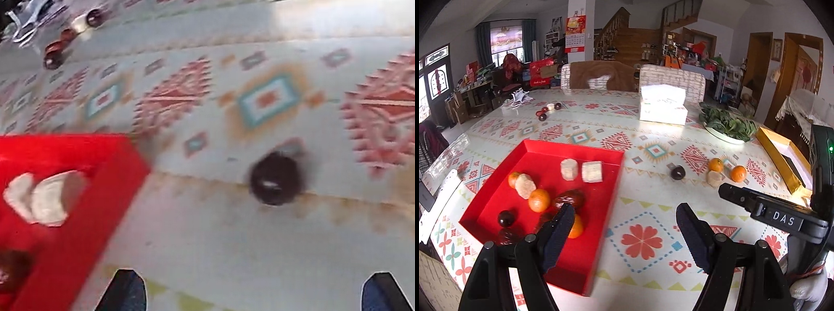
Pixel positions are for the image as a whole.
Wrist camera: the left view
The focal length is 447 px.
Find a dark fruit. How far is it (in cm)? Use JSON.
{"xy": [276, 178], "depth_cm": 21.9}
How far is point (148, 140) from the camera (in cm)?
32.2
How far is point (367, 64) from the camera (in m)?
0.28
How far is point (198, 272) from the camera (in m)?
0.22
